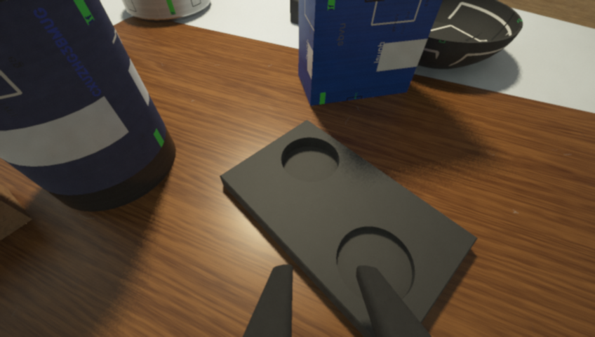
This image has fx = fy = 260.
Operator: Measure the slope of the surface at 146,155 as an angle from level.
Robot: 90 deg
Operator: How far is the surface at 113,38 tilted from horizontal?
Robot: 90 deg
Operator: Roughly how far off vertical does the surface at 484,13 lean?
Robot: 22 deg
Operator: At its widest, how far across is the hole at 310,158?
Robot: 31 mm
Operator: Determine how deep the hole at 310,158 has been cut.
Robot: 7 mm
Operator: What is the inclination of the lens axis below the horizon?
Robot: 52 deg
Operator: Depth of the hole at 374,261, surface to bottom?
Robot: 3 mm
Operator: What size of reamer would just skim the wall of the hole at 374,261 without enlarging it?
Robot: 31 mm
